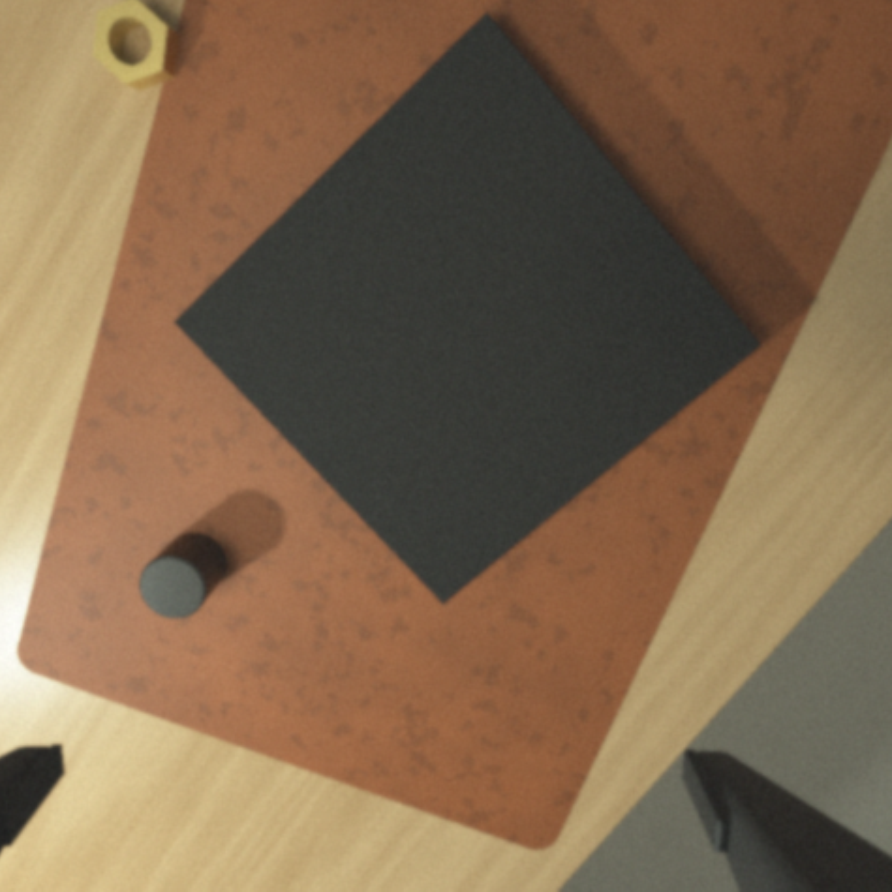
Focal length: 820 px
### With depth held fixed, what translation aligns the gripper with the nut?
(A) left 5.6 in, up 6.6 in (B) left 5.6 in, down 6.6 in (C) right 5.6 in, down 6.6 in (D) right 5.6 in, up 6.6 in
A

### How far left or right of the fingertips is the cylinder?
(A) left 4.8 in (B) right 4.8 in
A

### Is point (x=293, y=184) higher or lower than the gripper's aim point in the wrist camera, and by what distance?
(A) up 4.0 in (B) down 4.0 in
A

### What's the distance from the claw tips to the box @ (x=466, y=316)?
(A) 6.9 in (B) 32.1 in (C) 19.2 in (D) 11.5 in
D

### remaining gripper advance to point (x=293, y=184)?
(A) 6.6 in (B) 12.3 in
B

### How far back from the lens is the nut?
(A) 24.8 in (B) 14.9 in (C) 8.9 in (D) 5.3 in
B

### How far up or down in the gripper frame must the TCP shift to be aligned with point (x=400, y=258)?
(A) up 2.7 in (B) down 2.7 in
A

